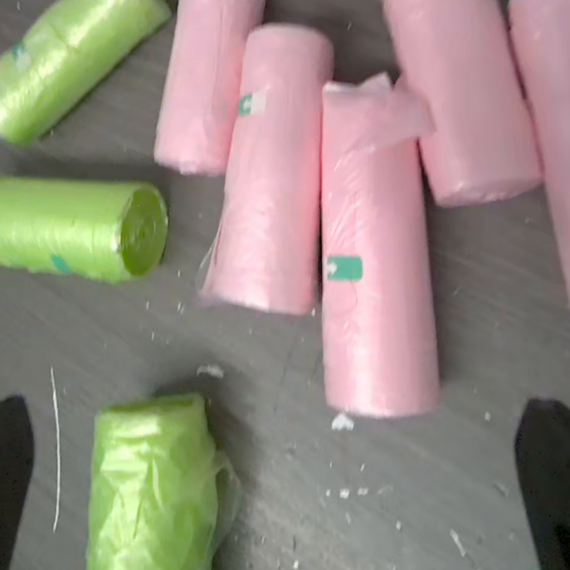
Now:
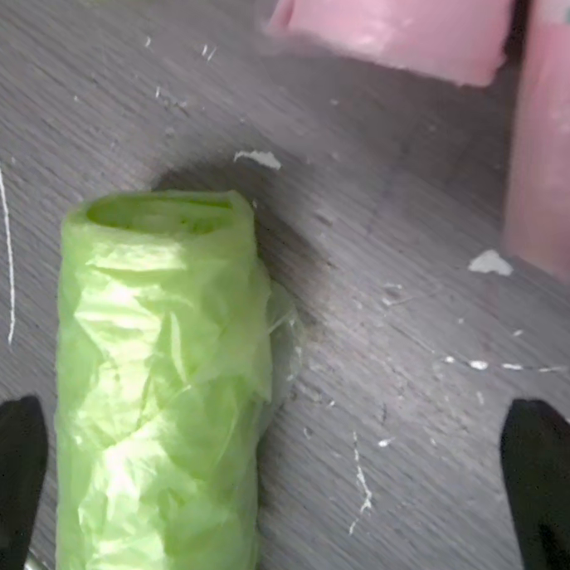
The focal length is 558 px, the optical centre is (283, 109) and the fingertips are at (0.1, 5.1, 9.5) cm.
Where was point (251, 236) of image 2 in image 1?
[203, 414]
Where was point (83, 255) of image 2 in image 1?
[105, 431]
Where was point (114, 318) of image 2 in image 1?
[122, 467]
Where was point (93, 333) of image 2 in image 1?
[110, 478]
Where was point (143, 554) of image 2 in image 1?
out of view
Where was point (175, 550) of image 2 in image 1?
out of view
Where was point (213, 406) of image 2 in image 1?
[178, 524]
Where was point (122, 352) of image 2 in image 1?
[125, 488]
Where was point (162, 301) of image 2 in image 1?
[148, 454]
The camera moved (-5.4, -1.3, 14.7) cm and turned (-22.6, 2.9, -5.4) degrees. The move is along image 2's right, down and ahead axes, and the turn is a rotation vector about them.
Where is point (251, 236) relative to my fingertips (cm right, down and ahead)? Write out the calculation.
Match in image 1: (203, 414)
Lens distortion: small
Without the rotation = (203, 414) rotated by (22.6, -2.9, 5.4) degrees = (169, 161)
Parallax in x = 169 - 251 = -82 px
Pixels from centre = 169 - 283 = -114 px
Depth = (focal length · move right - pixels from centre · move ahead) / parallax = (558 · (-5.4) - (-114) · 14.7) / (-82) = (-3013.2 - (-1675.8)) / (-82) = -1337.4 / (-82) = 16.3 cm
Right of the camera ≈ -0.9 cm
Down from the camera ≈ 3.4 cm
From the fingertips = (right, down, depth) - fingertips = (-0.9, 3.4, 16.3) - (0.1, 5.1, 9.5) = (-1.0, -1.7, 6.8) cm
Between the fingers? no
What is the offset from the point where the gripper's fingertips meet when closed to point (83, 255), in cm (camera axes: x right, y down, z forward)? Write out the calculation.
Match in image 1: (105, 431)
Lens distortion: small, but non-square pixels can throw off triangulation
Depth by eye ≈ 14.6 cm
Right of the camera ≈ -5.2 cm
Down from the camera ≈ 3.6 cm
From the fingertips = (right, down, depth) - fingertips = (-5.2, 3.6, 14.6) - (0.1, 5.1, 9.5) = (-5.3, -1.5, 5.1) cm
Between the fingers? no
